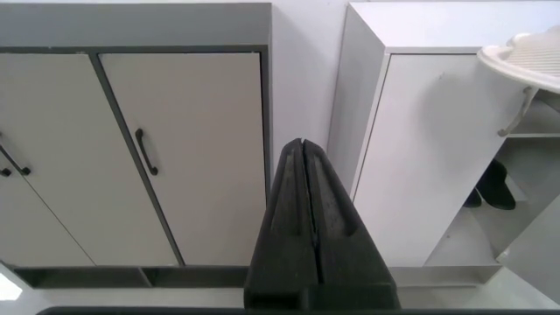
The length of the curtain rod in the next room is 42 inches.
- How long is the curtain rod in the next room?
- 42 inches
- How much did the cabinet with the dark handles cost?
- I can't tell its price from the photo.
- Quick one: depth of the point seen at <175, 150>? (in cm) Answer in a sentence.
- It's 52.1 centimetres away.
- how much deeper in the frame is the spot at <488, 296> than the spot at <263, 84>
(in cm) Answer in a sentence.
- Depth difference is 43.8 centimetres.
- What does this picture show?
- It shows a black gripper in front of light-coloured cabinets and a white wall.
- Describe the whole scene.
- A black gripper points into the view from the bottom, in front of pale cabinets against a white wall. The cabinet on the left has grey edges and dark handles, while the one on the right is white with open shelving at its side. Part of a white object with a ribbed surface shows at the upper right, and something dark sits on a shelf below it.
